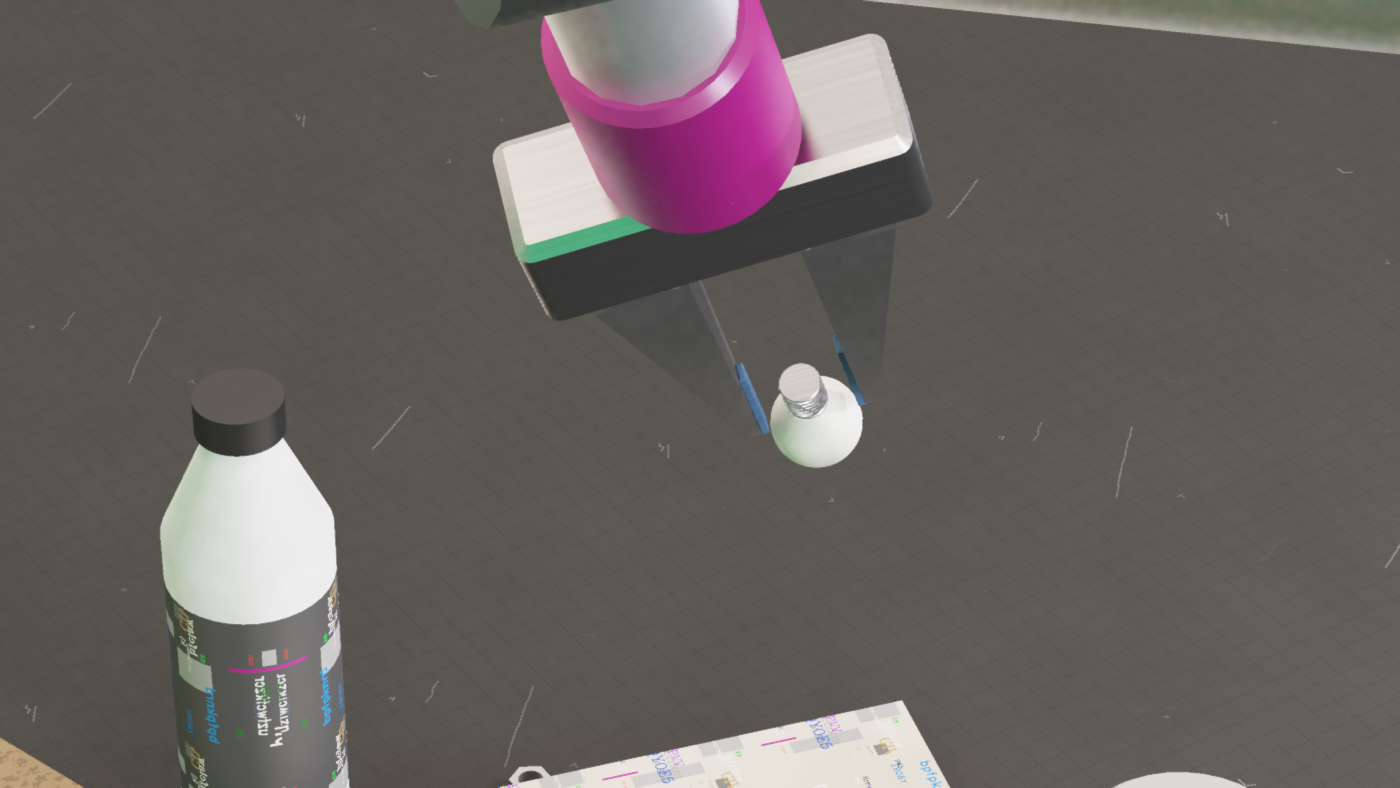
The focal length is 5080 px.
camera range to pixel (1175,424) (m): 1.91
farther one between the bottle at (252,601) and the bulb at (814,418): bottle
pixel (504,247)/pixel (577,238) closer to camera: pixel (577,238)
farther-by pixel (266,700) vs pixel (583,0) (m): 0.56
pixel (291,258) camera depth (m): 2.00
